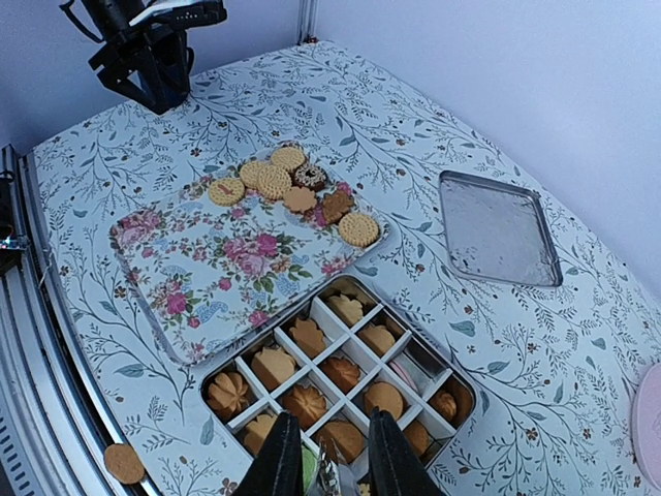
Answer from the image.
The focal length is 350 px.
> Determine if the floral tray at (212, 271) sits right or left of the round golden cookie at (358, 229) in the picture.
left
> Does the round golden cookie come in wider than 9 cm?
no
